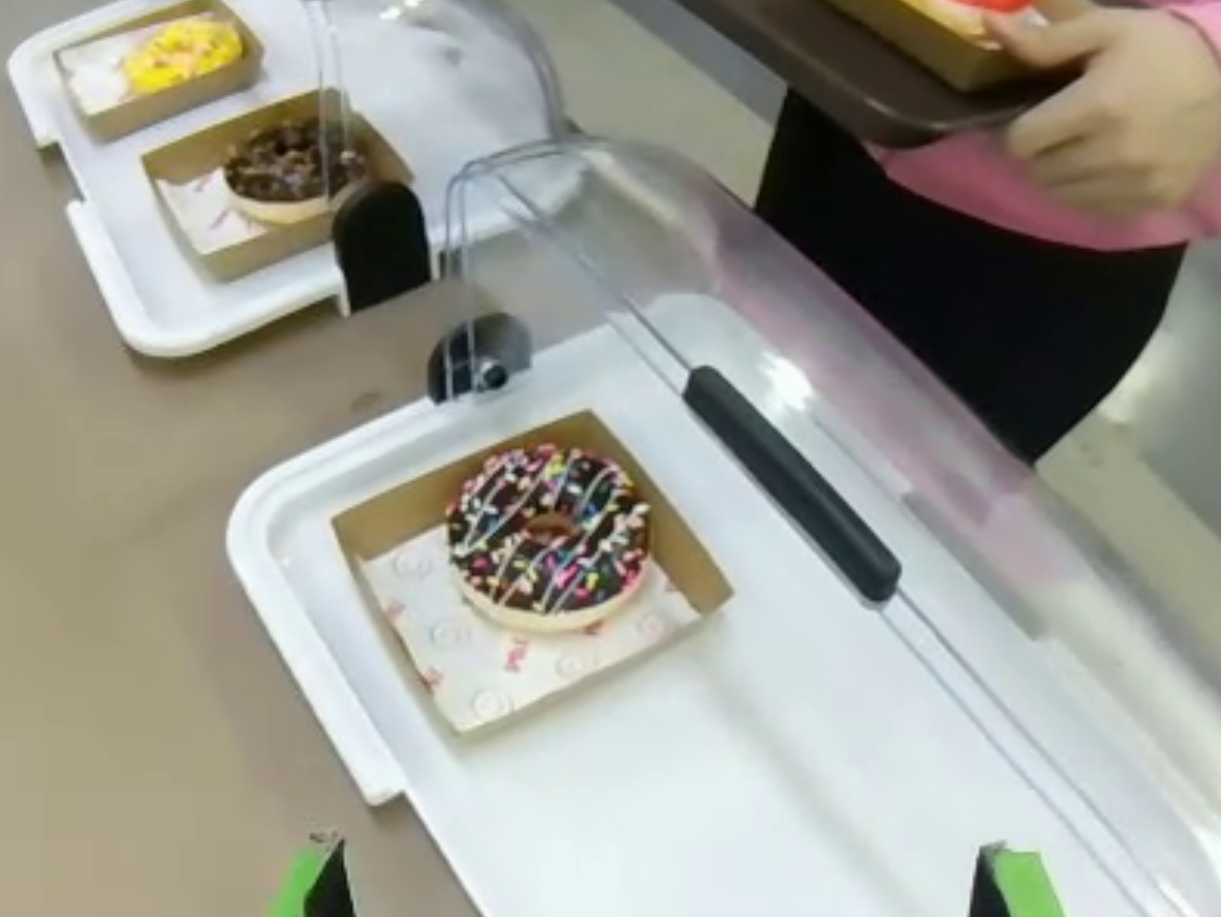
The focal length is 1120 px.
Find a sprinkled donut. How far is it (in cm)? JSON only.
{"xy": [546, 528], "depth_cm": 51.0}
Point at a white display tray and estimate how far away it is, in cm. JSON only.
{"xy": [717, 853], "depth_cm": 46.1}
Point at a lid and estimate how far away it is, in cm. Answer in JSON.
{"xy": [627, 249], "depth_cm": 39.5}
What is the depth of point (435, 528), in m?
0.54
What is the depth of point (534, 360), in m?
0.58
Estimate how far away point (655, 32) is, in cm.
237.3
